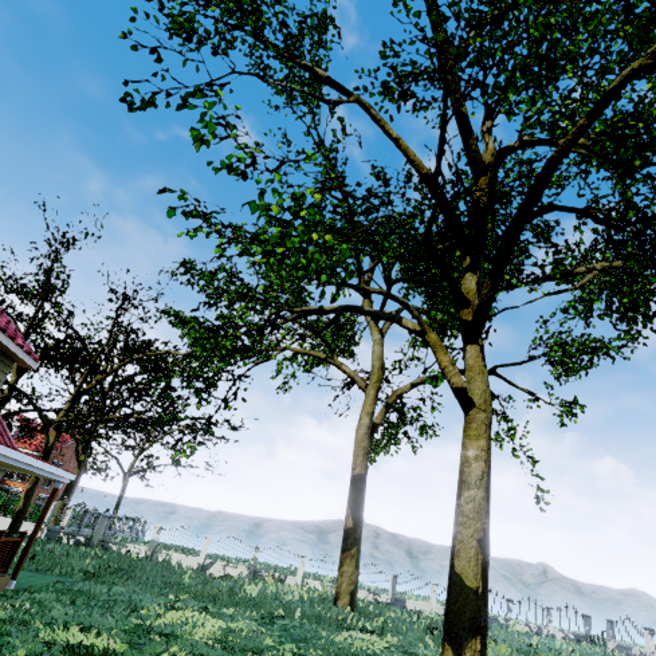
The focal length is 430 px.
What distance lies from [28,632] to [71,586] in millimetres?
6145

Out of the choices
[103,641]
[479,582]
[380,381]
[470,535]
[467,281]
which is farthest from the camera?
[380,381]

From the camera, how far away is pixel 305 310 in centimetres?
1511

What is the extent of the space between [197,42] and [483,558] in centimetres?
1263

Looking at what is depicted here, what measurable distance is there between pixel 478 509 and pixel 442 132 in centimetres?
964

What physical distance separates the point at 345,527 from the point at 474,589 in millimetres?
15697

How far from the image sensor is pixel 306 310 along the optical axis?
49.4 feet

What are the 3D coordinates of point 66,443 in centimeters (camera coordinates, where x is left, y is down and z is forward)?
(2511, 1147, 4328)

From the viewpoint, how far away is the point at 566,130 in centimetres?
1161

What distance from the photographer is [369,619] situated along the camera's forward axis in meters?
18.3

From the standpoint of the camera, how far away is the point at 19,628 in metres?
8.10

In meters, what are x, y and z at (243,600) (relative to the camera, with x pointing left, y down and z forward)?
(3.44, 11.45, 17.45)

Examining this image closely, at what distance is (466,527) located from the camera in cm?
773

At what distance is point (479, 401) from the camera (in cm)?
926

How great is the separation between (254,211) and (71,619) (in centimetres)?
1011

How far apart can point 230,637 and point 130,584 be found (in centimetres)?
758

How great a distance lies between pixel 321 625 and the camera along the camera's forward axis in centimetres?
1515

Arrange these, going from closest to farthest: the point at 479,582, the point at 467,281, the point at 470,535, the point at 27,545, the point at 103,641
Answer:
the point at 479,582 < the point at 470,535 < the point at 103,641 < the point at 467,281 < the point at 27,545

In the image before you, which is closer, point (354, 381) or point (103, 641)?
point (103, 641)

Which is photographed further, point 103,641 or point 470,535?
point 103,641

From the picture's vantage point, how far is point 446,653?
21.7ft

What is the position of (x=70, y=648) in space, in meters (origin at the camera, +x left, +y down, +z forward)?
(4.59, 5.81, 7.71)
